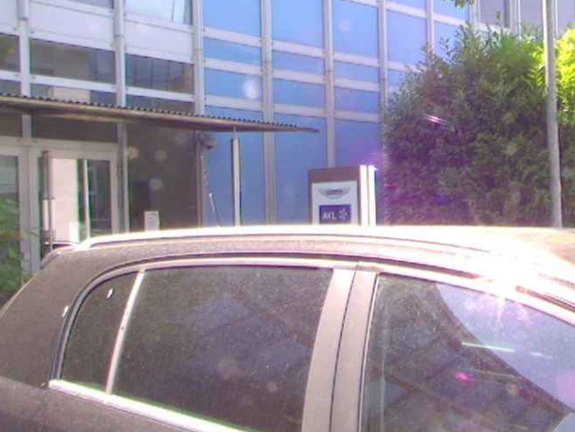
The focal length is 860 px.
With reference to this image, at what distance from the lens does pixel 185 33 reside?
1184cm

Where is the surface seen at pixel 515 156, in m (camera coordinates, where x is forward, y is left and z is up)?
(10.42, -2.85, 0.72)

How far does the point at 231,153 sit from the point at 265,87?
1127mm

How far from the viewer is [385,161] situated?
1424cm

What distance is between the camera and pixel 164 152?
12448 mm

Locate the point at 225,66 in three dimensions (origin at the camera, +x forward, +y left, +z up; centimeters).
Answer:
(1227, 81, 199)

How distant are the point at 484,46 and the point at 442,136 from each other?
1.37 m

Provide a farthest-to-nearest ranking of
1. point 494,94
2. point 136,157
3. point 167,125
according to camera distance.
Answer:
point 136,157 → point 167,125 → point 494,94

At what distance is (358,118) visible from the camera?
13.9m

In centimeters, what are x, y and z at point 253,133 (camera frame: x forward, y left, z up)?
(1252, 43, 113)

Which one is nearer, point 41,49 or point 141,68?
point 41,49

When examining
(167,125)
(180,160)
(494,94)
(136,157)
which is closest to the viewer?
(494,94)

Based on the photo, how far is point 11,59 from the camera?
11710mm

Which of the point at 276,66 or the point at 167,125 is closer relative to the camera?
the point at 167,125

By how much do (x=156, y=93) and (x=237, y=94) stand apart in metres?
1.35

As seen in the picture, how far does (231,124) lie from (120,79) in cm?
179

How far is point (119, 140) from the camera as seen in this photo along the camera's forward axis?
13317 millimetres

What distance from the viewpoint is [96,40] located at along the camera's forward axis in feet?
35.8

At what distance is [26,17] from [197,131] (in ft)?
8.46

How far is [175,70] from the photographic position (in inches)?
483

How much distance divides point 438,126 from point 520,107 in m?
1.60

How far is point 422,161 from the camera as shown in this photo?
1140cm
